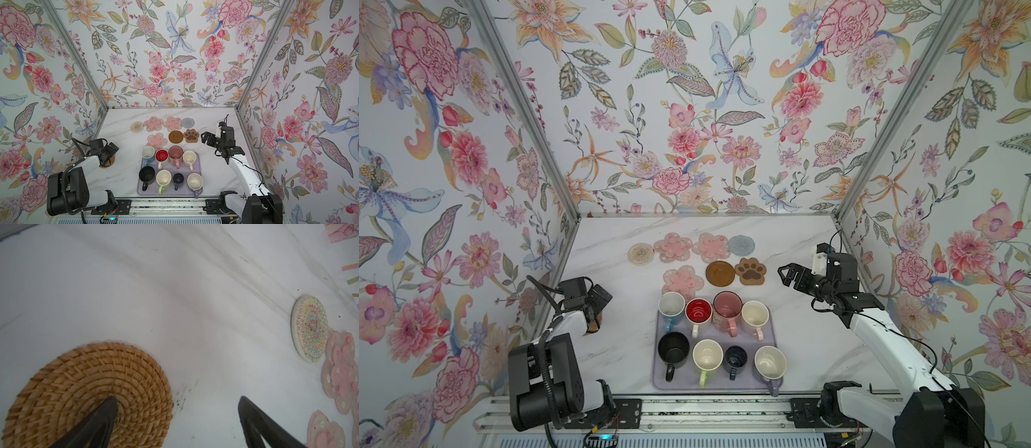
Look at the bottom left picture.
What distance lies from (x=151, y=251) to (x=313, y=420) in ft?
1.087

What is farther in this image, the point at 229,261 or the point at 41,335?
the point at 229,261

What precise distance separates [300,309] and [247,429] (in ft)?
0.694

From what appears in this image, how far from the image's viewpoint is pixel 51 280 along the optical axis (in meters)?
0.091

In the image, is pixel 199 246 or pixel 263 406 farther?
pixel 263 406

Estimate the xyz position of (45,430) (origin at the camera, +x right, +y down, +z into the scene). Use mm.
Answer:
(-87, 60, 83)

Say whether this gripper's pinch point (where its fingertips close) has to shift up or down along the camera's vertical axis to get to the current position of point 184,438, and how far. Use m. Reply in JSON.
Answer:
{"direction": "down", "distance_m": 0.045}

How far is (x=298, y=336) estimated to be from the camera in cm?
19.6

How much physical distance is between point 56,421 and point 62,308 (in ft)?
0.241

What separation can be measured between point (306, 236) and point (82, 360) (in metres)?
0.388

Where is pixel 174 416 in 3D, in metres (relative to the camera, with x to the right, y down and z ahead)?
(-0.003, 0.075, 0.120)

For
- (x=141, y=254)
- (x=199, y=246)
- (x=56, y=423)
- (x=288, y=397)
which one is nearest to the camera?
(x=56, y=423)

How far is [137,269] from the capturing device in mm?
114

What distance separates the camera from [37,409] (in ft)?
0.268

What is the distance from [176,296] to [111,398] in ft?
0.321

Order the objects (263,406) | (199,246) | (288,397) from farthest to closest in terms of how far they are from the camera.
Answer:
(288,397) → (263,406) → (199,246)

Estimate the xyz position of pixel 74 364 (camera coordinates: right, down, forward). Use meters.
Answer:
(-0.075, 0.022, 0.091)

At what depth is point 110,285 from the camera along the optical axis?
10.6 centimetres

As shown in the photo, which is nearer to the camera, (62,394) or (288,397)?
(62,394)

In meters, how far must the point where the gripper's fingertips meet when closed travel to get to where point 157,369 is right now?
0.033

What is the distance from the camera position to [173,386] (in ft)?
0.398

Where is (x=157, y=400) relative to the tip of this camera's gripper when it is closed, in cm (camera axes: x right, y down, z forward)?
(-1.8, 0.5, 1.7)

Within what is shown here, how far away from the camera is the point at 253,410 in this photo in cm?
7.8

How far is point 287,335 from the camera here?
0.634 ft

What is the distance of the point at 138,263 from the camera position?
0.115m

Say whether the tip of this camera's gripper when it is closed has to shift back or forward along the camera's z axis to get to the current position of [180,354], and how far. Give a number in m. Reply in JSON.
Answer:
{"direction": "forward", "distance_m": 0.032}

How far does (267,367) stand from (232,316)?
86mm
